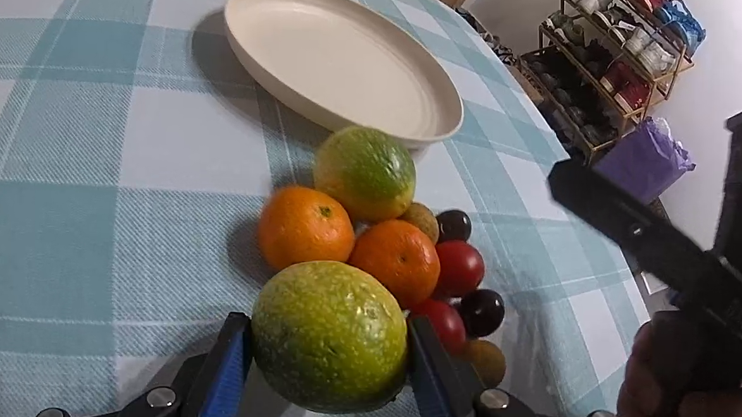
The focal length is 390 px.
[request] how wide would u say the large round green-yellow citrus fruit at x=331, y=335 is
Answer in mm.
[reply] Roughly 45 millimeters
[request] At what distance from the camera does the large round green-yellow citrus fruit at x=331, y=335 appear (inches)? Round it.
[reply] Roughly 4 inches
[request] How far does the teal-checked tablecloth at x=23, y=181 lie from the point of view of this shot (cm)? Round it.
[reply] Roughly 15 centimeters
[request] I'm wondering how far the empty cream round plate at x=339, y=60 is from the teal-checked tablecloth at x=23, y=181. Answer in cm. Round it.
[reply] Roughly 27 centimeters
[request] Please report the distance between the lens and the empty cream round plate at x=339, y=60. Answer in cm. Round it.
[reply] Roughly 33 centimeters
